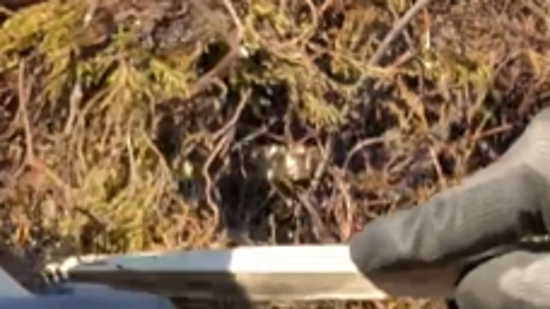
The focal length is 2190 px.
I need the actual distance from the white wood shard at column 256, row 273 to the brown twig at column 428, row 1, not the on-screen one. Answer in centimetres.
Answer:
19.7 cm.
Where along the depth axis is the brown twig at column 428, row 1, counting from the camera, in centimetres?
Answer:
93.9 cm.
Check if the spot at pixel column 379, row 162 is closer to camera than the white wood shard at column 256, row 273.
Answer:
No.
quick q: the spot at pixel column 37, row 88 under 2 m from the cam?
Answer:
Yes.
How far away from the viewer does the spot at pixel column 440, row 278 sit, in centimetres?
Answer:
79.0 cm.
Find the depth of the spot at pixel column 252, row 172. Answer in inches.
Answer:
36.0 in.
